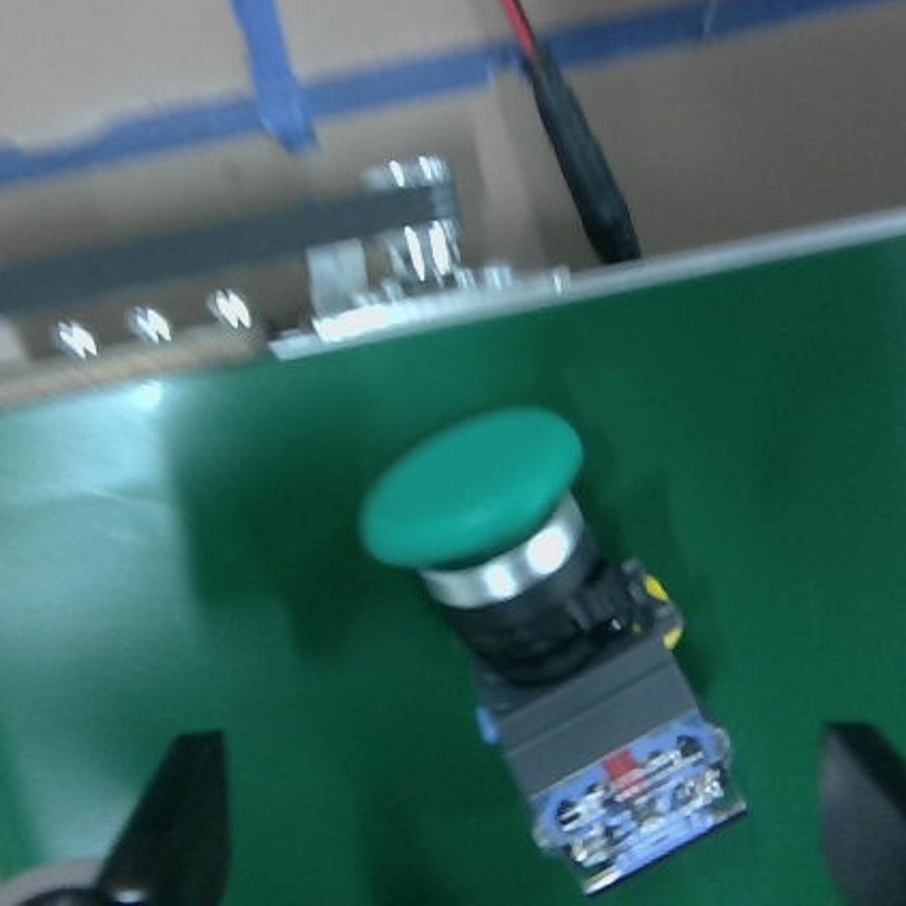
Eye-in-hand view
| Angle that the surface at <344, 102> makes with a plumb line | 90° |
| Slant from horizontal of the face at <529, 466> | 32° |
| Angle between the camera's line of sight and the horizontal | 75° |
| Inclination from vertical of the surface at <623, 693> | 85° |
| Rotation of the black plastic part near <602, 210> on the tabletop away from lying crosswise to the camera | 64° |
